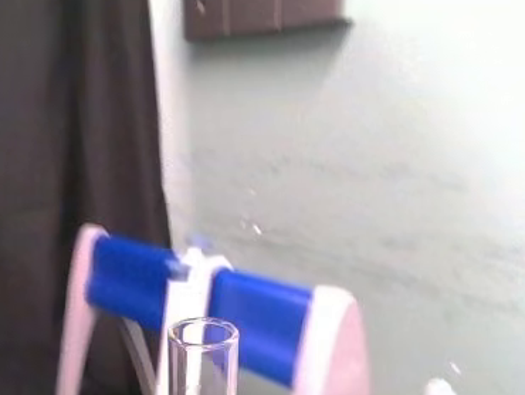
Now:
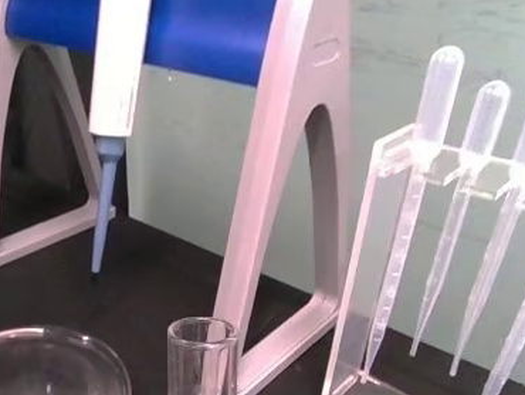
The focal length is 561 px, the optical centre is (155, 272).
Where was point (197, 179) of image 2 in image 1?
hidden
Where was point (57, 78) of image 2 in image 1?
[125, 324]
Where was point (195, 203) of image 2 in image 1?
[244, 393]
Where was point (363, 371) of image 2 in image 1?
out of view
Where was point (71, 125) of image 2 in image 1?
[135, 357]
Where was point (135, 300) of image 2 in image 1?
out of view
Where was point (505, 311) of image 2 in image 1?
out of view
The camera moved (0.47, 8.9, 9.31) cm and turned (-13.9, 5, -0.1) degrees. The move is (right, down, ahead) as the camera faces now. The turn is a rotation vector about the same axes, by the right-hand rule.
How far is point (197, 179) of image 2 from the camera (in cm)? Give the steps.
In image 1: hidden, so can't triangulate
Depth by eye ≈ 96.2 cm
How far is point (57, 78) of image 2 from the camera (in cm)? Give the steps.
In image 1: (125, 324)
Lens distortion: small
Without the rotation = (125, 324) rotated by (13.9, -5, 0.1) degrees = (75, 187)
Disparity in y = 187 − 78 = 109 px
Pixels from centre = 187 − 272 = -85 px
Depth = (focal length × move down − pixels from centre × move ahead) / disparity = (561 × 8.9 − (-85) × 9.31) / 109 = (4992.9 − (-791.35)) / 109 = 5784.25 / 109 = 53.1 cm
